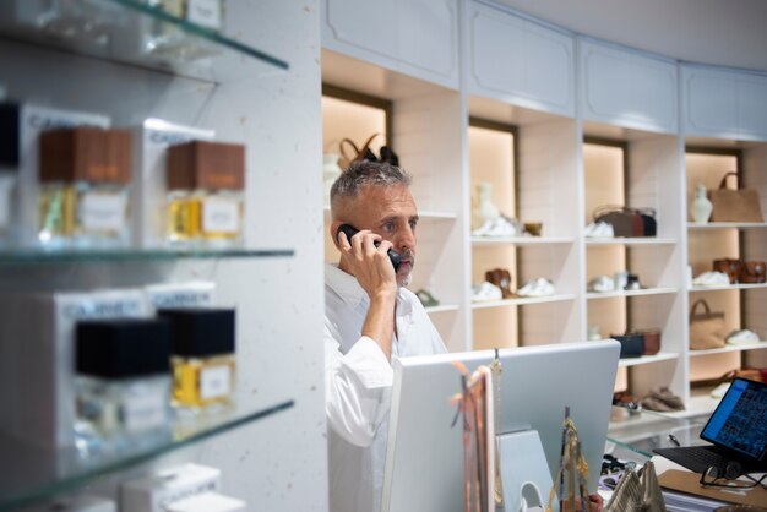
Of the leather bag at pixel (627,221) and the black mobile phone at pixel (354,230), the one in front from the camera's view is the black mobile phone.
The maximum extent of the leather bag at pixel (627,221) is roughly 25.2 cm.
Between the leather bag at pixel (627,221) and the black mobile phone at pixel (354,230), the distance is 219.6 cm.
